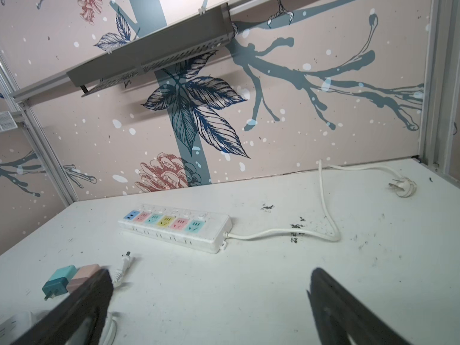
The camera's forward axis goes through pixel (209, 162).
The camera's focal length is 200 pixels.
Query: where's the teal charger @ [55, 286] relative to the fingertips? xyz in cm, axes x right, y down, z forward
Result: -29.3, 16.8, 28.6
